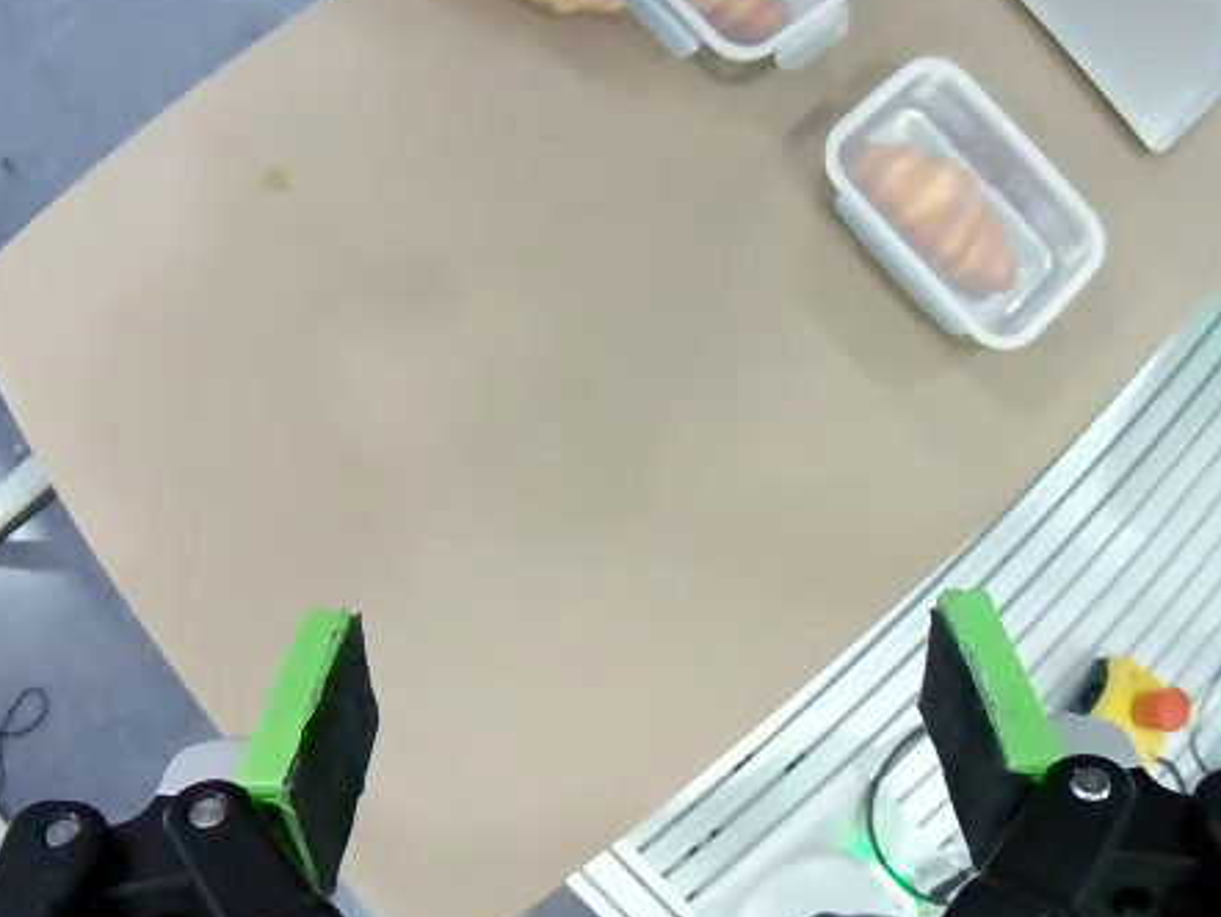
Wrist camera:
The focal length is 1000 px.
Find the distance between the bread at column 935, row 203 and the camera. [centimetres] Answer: Its depth is about 65.5 centimetres.
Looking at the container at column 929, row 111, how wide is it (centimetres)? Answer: I'd say 19.6 centimetres.
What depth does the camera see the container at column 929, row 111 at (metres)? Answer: It's roughly 0.695 metres from the lens.
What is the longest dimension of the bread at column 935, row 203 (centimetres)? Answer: Approximately 13.9 centimetres.
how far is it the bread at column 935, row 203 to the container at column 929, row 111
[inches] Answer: Straight line: 3.3 inches.
